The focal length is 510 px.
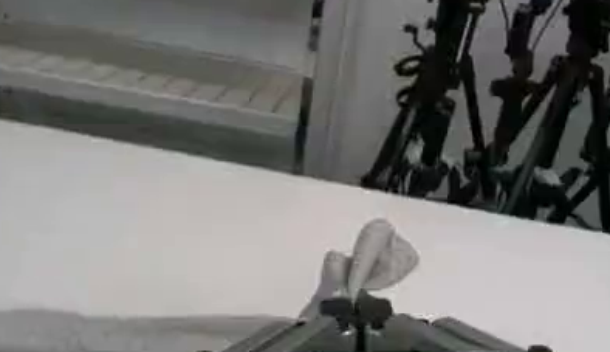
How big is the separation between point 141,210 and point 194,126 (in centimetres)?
92.3

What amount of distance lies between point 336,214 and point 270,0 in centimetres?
88.3

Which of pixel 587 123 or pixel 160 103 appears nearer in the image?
pixel 160 103

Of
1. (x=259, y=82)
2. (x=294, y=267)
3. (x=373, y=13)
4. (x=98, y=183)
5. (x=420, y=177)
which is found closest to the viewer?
(x=294, y=267)

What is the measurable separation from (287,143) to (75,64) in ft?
1.703

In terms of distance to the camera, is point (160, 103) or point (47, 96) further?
point (47, 96)

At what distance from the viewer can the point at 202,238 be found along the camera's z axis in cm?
45.2

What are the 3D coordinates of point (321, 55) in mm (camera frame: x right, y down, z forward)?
(42, -290, 1253)

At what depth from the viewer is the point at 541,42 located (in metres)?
1.289

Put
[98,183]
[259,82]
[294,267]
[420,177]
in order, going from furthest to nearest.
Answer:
[259,82]
[420,177]
[98,183]
[294,267]

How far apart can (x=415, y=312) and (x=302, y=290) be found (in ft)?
0.295

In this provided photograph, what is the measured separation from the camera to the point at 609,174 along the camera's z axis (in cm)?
110.0

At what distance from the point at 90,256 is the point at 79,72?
2.568 feet

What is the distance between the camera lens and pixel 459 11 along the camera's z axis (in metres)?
0.914

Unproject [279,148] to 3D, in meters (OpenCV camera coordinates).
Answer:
(-0.064, -0.072, 1.363)

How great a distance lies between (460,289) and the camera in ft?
1.401

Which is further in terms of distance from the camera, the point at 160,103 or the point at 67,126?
the point at 67,126

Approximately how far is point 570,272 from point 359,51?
1.006m

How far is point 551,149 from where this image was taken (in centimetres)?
107.2

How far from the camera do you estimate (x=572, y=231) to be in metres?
0.552

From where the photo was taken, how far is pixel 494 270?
0.460 m

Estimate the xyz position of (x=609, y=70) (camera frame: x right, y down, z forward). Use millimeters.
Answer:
(696, -241, 1128)

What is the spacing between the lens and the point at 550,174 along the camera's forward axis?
111.5 cm
